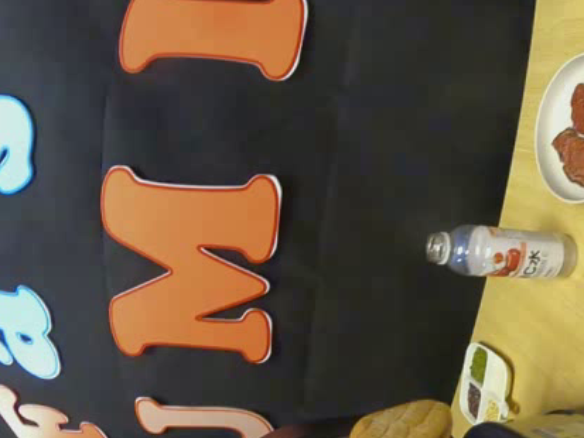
**Looking at this photo, what's the depth of the surface at (284, 209)?**
About 69.7 cm

**The surface at (17, 246) or the small bottle at (502, 253), farther from camera?**
The surface at (17, 246)

**Estimate the distance from the camera to the surface at (354, 242).**
About 71.0 cm

**Please report the distance between the lens and the surface at (403, 389).**
About 79.2 cm

**For this image, determine the depth of the surface at (129, 372).**
About 79.5 cm

